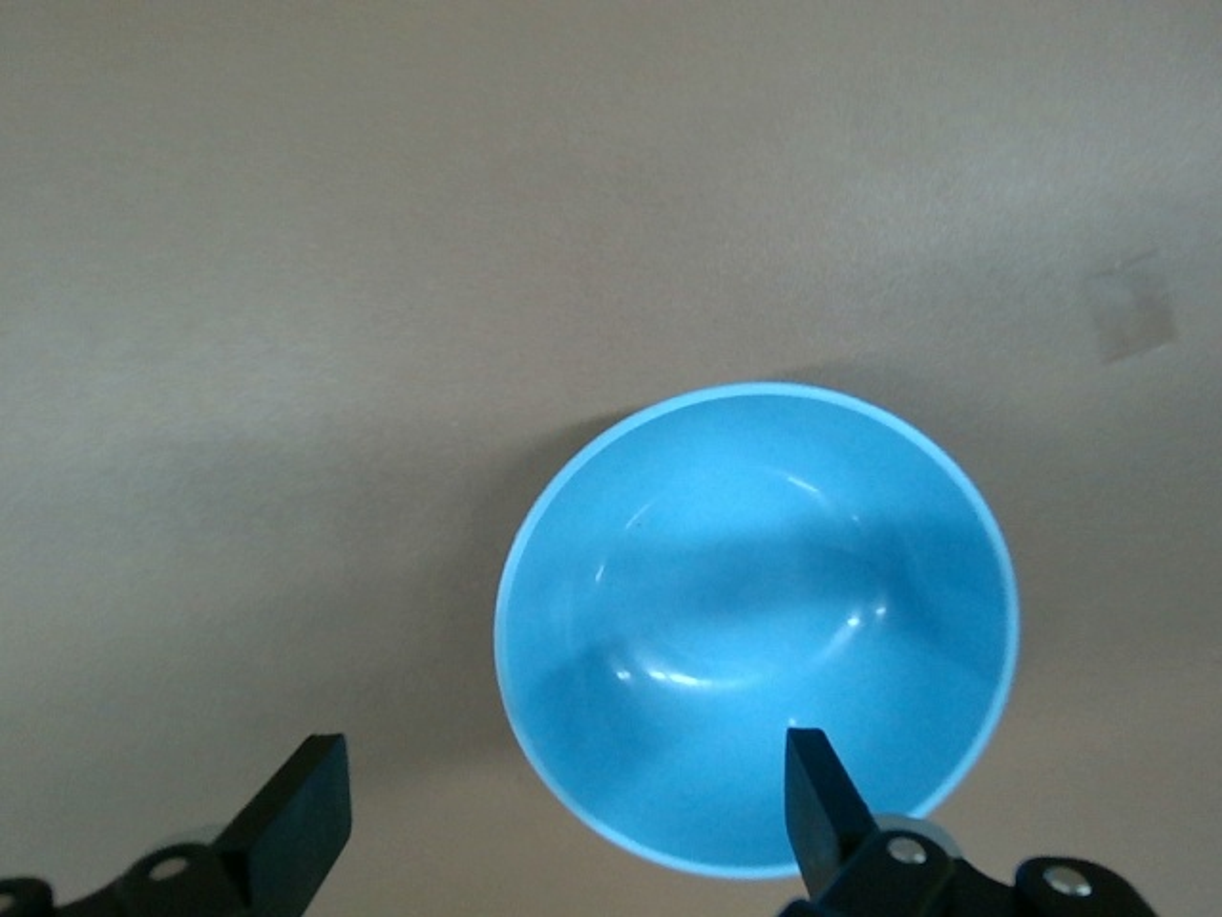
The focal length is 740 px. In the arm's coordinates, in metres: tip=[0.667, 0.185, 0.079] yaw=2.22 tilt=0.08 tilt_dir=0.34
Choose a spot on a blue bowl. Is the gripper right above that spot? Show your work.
Blue bowl: at (760, 558)
Spot straight below the gripper: (590, 620)
Error right in the image ≈ 0.056 m
Error up in the image ≈ 0.018 m
Image right, in the arm's axes = (cos(yaw), sin(yaw)) = (cos(2.22), sin(2.22)) = (-0.605, 0.797)
Image up, in the arm's axes = (-sin(yaw), cos(yaw)) = (-0.797, -0.605)
Move = error right × image right + error up × image up = 0.056 × (-0.605, 0.797) + 0.018 × (-0.797, -0.605) = (-0.048, 0.034) m
Target = tip + move = (0.667, 0.185) + (-0.048, 0.034) = (0.619, 0.219) m
Length of the move = √((-0.048)² + 0.034²) = 0.059 m
Lined up (within 0.02 m)? 0.059 ≥ 0.02, so no
